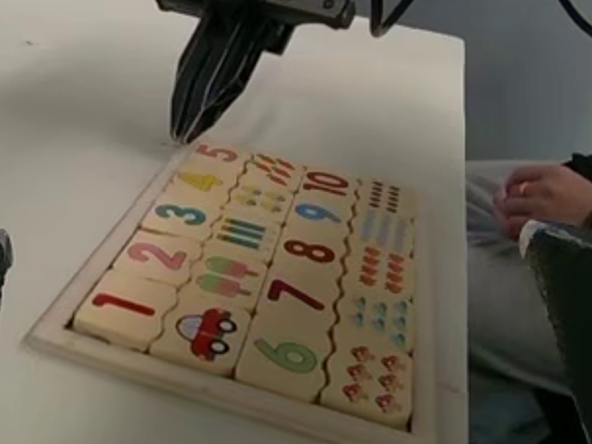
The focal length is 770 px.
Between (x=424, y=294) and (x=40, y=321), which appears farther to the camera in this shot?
(x=424, y=294)

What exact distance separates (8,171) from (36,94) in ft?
0.33

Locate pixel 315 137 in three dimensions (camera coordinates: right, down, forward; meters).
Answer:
(0.011, -0.051, 0.465)

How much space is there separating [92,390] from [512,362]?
800 millimetres

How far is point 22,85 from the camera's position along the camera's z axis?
0.44 meters

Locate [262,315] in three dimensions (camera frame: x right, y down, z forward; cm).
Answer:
(-1.2, 3.3, 28.3)

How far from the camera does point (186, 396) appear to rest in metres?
0.24

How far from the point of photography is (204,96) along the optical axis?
0.40 meters

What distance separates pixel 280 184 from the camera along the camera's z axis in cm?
38.5

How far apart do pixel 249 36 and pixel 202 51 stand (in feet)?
0.09

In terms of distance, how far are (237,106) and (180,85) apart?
0.288ft

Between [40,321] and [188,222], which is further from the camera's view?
[188,222]

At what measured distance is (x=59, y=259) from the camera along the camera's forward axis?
0.29 meters

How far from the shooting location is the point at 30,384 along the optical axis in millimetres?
233

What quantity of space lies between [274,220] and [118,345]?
115mm

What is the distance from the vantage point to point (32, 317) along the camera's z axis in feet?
0.85

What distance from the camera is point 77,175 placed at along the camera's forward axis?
1.173 feet

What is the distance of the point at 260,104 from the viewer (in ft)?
1.64

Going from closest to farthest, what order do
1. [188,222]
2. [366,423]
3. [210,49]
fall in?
[366,423] < [188,222] < [210,49]

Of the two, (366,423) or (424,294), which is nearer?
(366,423)

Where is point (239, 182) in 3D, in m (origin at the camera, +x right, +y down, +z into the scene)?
(-0.028, -0.020, 0.378)

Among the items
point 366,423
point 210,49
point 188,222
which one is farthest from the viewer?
point 210,49

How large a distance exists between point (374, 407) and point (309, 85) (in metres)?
0.34
